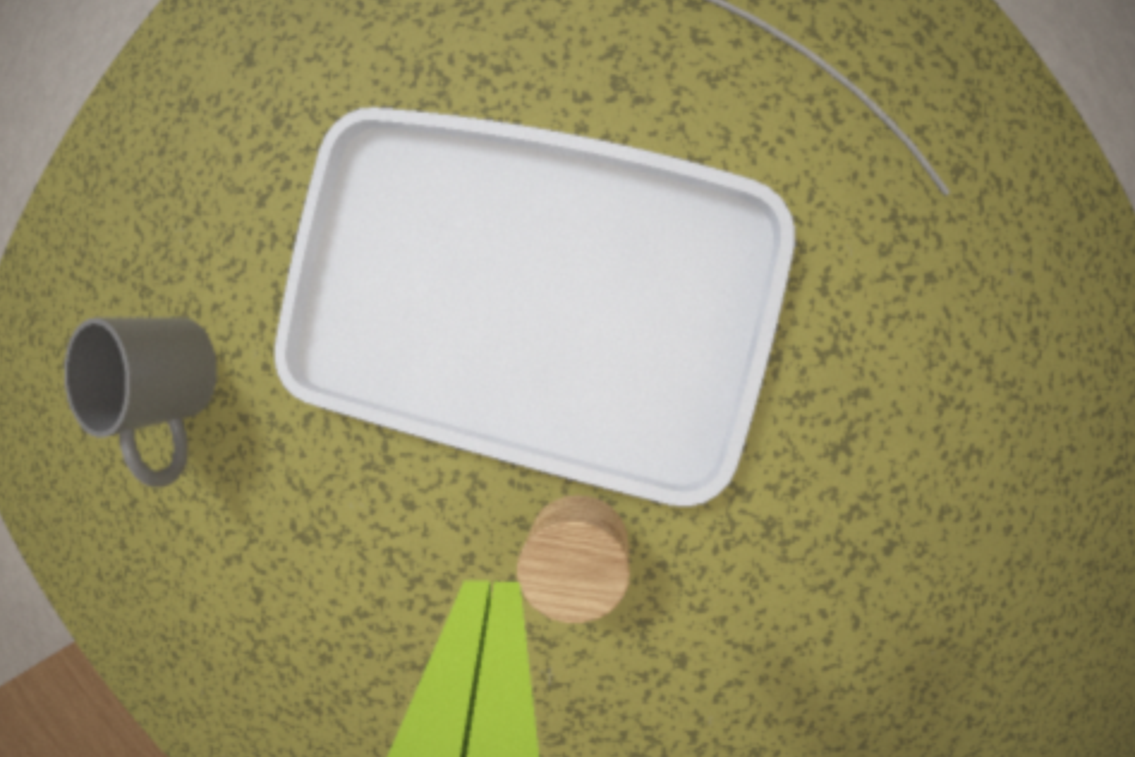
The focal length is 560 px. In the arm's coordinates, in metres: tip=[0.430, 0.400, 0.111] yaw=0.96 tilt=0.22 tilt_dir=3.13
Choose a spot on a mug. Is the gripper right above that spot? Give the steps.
Mug: at (156, 382)
Spot straight below the gripper: (566, 441)
Offset right in the picture ≈ -0.216 m
Offset up in the picture ≈ 0.034 m
Picture right, in the arm's axes = (cos(yaw), sin(yaw)) = (cos(0.96), sin(0.96)) = (0.574, 0.819)
Picture up, in the arm's axes = (-sin(yaw), cos(yaw)) = (-0.819, 0.574)
Move = offset right * picture right + offset up * picture up = -0.216 * (0.574, 0.819) + 0.034 * (-0.819, 0.574) = (-0.152, -0.157) m
New position = tip + move = (0.430, 0.400) + (-0.152, -0.157) = (0.278, 0.243) m
Length of the move = sqrt((-0.152)^2 + (-0.157)^2) = 0.219 m
Lined up (within 0.02 m)? 0.219 >= 0.02, so no
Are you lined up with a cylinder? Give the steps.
Cylinder: at (575, 559)
Spot straight below the gripper: (566, 441)
Offset right in the picture ≈ 0.008 m
Offset up in the picture ≈ -0.046 m
Picture right, in the arm's axes = (cos(yaw), sin(yaw)) = (cos(0.96), sin(0.96)) = (0.574, 0.819)
Picture up, in the arm's axes = (-sin(yaw), cos(yaw)) = (-0.819, 0.574)
Move = offset right * picture right + offset up * picture up = 0.008 * (0.574, 0.819) + (-0.046) * (-0.819, 0.574) = (0.042, -0.020) m
New position = tip + move = (0.430, 0.400) + (0.042, -0.020) = (0.472, 0.380) m
Length of the move = sqrt(0.042^2 + (-0.020)^2) = 0.047 m
Lined up (within 0.02 m)? 0.047 >= 0.02, so no
